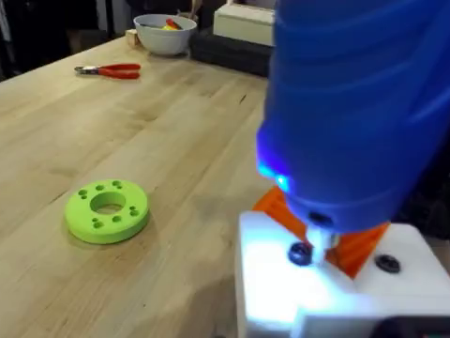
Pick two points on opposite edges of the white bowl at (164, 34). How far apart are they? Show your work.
Real size ≈ 12.5 cm
Opposite edges: (138, 35), (191, 35)
Size in pixels = 191 − 138 = 53 px
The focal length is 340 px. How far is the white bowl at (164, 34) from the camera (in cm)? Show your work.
Depth = focal length × real size / size in pixels = 340 × 12.5 / 53 = 80.2 cm
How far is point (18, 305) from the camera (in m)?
0.292
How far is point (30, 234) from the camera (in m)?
0.355
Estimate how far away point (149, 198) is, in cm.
41.7
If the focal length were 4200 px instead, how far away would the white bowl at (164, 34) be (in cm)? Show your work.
Depth = focal length × real size / size in pixels = 4200 × 12.5 / 53 = 990.6 cm
